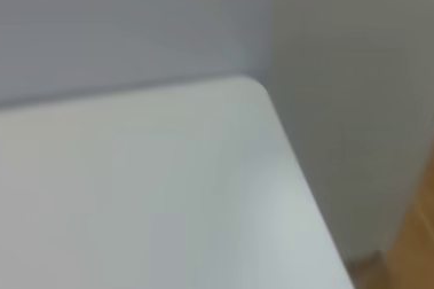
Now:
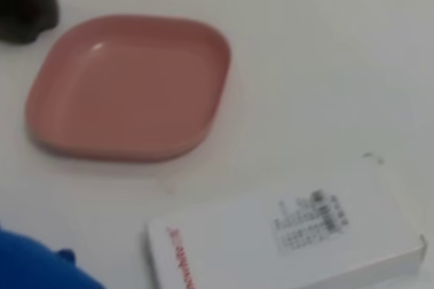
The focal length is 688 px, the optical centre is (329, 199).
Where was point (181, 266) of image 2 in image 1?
out of view
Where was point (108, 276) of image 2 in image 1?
out of view
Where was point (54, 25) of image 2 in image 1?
out of view
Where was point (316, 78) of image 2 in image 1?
out of view
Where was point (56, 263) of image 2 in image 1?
out of view
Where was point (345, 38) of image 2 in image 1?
[36, 252]
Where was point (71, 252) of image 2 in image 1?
out of view
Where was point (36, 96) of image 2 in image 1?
out of view
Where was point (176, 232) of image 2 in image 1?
out of view
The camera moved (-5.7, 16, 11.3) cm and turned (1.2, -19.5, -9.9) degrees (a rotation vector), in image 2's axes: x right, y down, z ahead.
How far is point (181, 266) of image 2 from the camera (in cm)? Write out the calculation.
Same point in image 1: out of view, so can't triangulate
Depth by eye ≈ 39.1 cm
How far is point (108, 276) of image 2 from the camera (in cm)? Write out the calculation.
Same point in image 1: out of view, so can't triangulate
Depth by eye ≈ 41.7 cm
